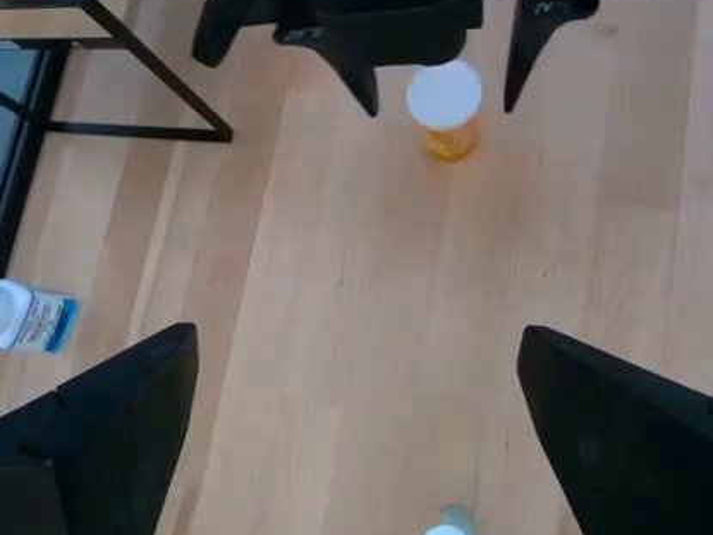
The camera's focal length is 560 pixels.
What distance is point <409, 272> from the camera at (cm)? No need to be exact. around 40 cm
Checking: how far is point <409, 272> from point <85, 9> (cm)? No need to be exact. around 26 cm
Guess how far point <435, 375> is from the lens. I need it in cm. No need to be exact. around 38 cm
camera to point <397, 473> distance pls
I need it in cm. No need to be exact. around 37 cm
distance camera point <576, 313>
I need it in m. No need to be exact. around 0.37 m
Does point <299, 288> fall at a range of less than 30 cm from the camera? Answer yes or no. no
